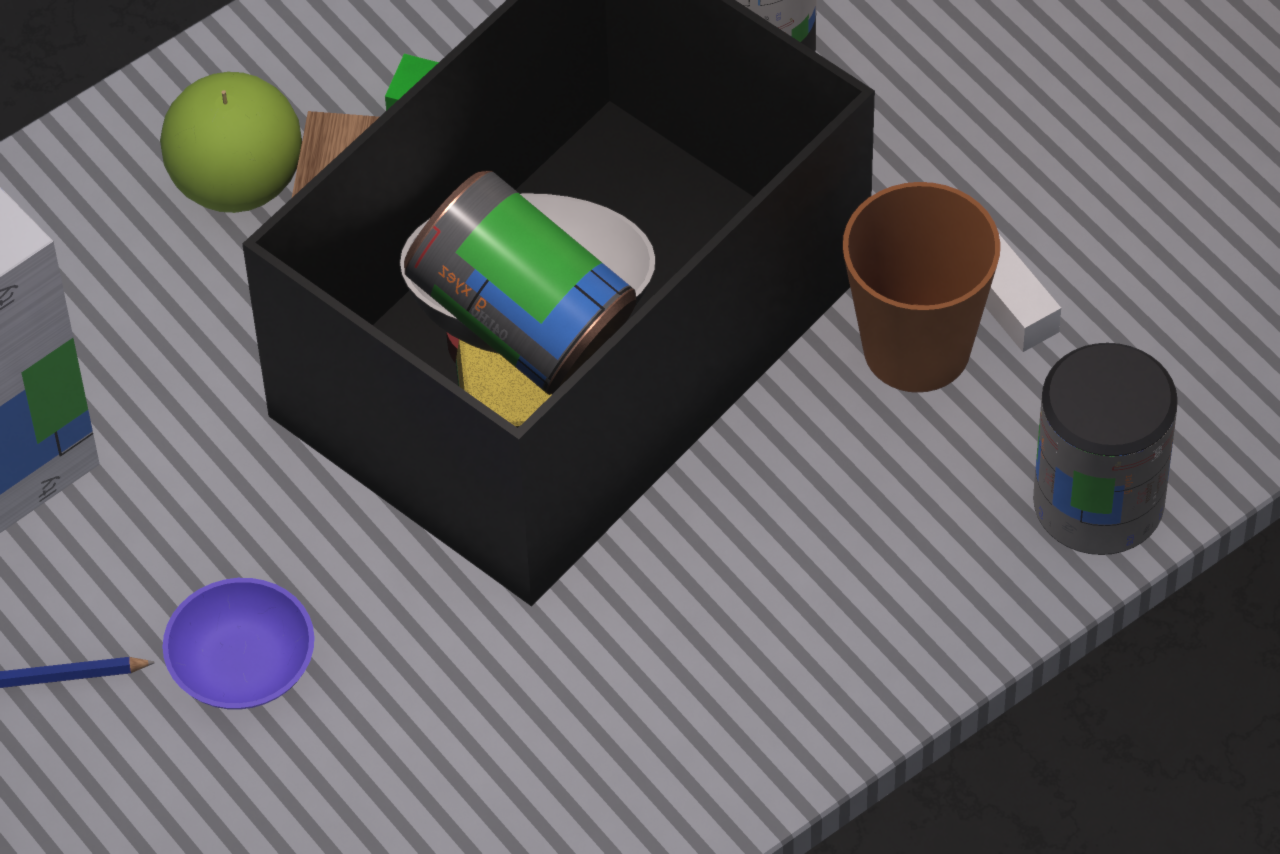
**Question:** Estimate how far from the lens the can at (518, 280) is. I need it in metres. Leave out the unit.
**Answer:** 2.6

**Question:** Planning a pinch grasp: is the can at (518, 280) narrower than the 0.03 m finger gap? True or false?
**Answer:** False

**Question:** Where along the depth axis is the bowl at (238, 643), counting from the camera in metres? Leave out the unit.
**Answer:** 2.7

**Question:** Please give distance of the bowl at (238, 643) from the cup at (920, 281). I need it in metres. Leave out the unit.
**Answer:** 0.4

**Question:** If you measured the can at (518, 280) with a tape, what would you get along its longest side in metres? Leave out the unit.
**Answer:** 0.1

